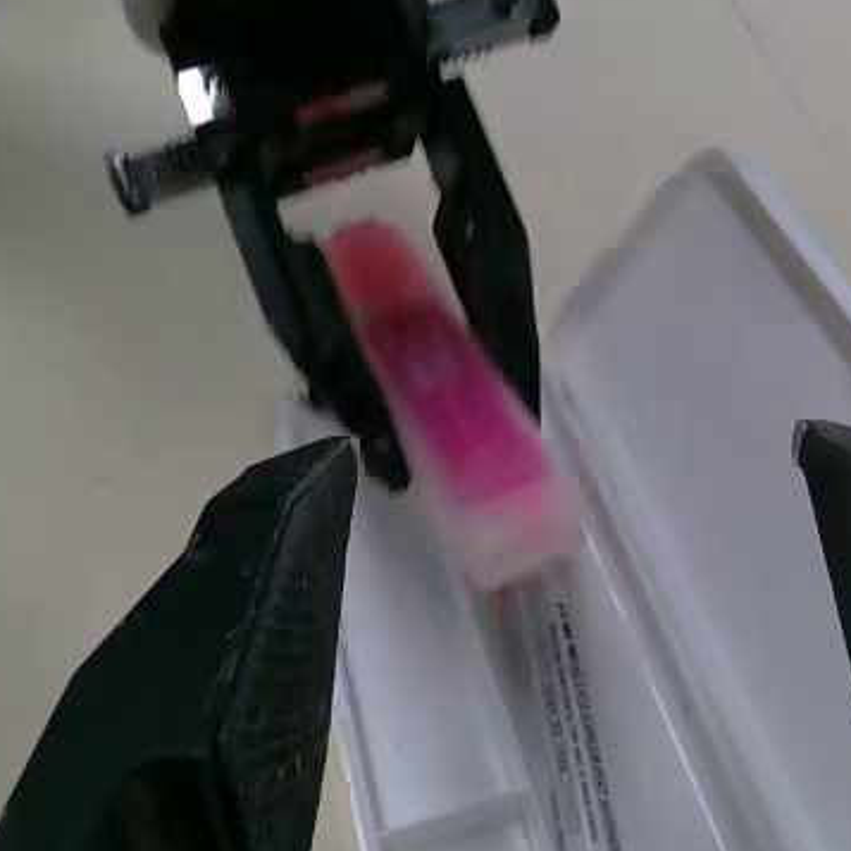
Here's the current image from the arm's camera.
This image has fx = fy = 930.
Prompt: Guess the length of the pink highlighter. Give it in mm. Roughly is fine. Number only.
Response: 94

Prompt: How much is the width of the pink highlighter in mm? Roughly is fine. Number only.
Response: 25

